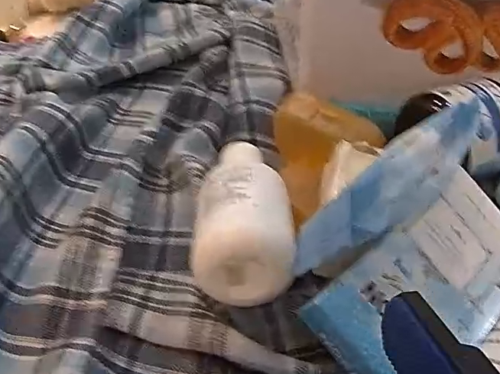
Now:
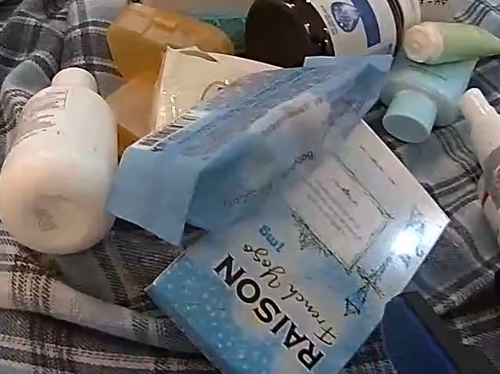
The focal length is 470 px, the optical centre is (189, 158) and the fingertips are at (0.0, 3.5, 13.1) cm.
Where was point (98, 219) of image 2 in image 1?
[280, 279]
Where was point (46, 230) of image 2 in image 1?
[232, 285]
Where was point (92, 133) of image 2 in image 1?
[277, 207]
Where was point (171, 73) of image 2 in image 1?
[344, 164]
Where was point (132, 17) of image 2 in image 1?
[297, 104]
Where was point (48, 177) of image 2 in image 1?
[244, 241]
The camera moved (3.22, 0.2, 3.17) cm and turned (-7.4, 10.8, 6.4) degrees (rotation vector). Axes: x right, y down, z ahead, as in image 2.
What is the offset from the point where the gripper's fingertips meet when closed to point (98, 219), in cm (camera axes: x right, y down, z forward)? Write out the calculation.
In image 1: (280, 279)
Lens distortion: small
Corrected for the turn = (280, 279) rotated by (7.4, -10.8, -6.4) degrees = (198, 209)
Disparity in x = 198 - 98 = 100 px
Pixels from centre = 198 - 189 = 9 px
Depth = (focal length × move right - pixels from centre × move ahead) / disparity = (470 × 3.22 - 9 × 3.17) / 100 = (1513.4 - 28.53) / 100 = 1484.87 / 100 = 14.8 cm
Right of the camera = (x - centre x) × depth / focal length = (98 - 189) × 14.8 / 470 = -2.9 cm
Down from the camera = (y - centre y) × depth / focal length = (219 - 158) × 14.8 / 470 = 1.9 cm
From the fingertips = (right, down, depth) - fingertips = (-2.9, 1.9, 14.8) - (0.0, 3.5, 13.1) = (-2.9, -1.6, 1.7) cm
Between the fingers? no
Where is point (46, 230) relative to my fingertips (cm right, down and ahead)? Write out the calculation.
In image 1: (232, 285)
Lens distortion: too large to triangulate
Depth ≈ 13.8 cm
Right of the camera ≈ -4.4 cm
Down from the camera ≈ 2.2 cm
From the fingertips = (right, down, depth) - fingertips = (-4.4, 2.2, 13.8) - (0.0, 3.5, 13.1) = (-4.4, -1.3, 0.7) cm
Between the fingers? maybe
